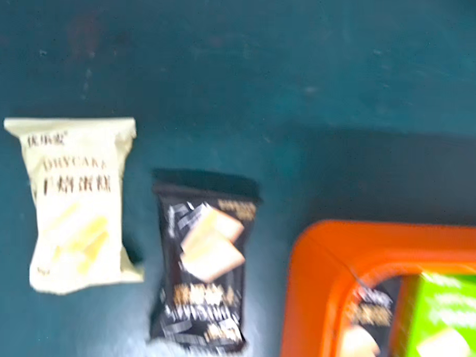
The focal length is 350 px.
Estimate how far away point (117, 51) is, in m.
0.15
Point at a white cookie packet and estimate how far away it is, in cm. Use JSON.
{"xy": [75, 153], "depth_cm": 14.6}
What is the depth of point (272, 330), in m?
0.19
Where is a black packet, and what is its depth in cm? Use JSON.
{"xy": [206, 220], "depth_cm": 15.9}
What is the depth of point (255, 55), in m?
0.16
